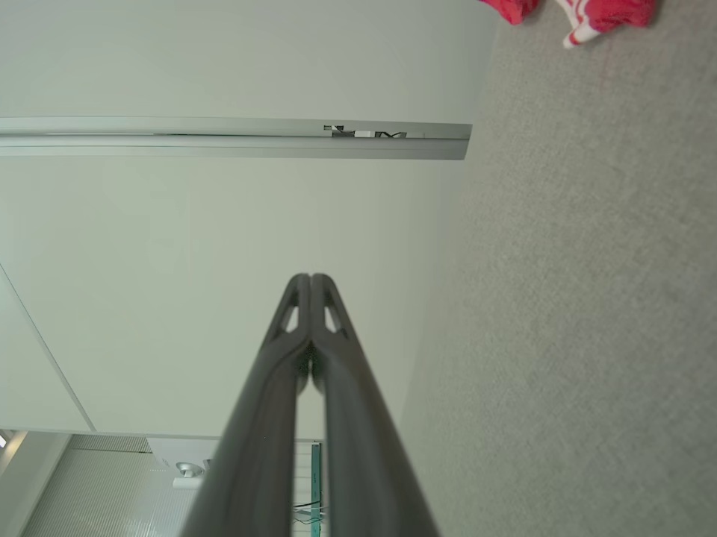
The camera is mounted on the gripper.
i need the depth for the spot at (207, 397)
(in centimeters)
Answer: About 107.0 centimeters
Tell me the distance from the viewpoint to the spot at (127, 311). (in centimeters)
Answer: About 84.5 centimeters
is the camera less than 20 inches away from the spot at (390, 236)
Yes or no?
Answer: No
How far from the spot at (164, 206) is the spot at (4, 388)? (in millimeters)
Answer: About 888 millimeters
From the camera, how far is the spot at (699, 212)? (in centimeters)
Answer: About 14.5 centimeters
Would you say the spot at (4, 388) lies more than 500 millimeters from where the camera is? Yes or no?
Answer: Yes
